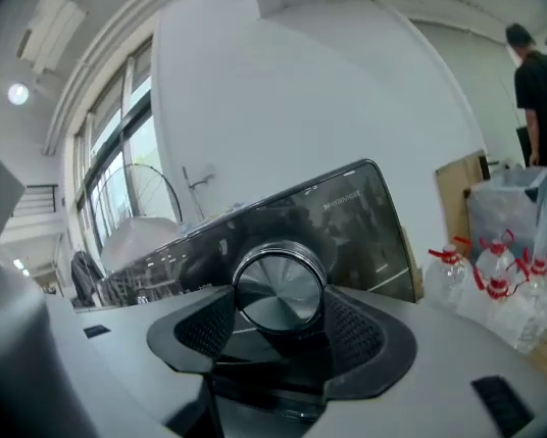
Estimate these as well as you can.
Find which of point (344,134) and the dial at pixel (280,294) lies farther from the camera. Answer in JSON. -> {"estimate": "point (344,134)"}
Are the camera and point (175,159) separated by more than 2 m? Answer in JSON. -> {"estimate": false}
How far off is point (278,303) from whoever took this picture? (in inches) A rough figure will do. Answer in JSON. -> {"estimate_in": 4}
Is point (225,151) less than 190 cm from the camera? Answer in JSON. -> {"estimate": true}
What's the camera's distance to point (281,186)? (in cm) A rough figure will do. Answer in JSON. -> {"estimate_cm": 85}
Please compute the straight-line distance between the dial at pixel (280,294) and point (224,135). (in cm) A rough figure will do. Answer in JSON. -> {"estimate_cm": 100}
